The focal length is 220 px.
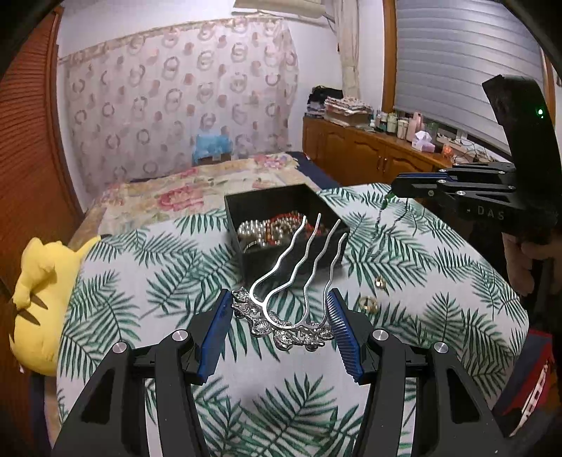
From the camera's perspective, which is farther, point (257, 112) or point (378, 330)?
point (257, 112)

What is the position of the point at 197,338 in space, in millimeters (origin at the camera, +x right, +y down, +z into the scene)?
(-33, 40, 76)

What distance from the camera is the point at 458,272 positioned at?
0.837ft

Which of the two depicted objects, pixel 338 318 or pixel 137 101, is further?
pixel 137 101

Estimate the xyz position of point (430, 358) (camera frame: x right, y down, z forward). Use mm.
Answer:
(56, 44, 57)

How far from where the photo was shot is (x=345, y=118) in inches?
60.53

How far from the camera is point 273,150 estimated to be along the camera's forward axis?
2098mm

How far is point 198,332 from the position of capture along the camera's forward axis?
8.0cm

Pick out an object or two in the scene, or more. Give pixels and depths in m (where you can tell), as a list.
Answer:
- silver hair comb (285, 338): 0.113 m
- yellow plush toy (38, 295)
- wooden cabinet (369, 154): 1.424 m
- black jewelry box (278, 250): 0.219 m

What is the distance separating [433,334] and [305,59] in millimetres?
2431

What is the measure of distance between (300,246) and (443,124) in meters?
1.77

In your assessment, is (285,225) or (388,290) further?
(285,225)

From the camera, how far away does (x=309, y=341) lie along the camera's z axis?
0.11 meters

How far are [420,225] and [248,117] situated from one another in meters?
1.96

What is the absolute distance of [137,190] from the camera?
1.09 meters

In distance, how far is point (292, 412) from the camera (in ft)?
0.45

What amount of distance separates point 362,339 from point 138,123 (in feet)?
7.06

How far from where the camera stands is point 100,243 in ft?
0.96
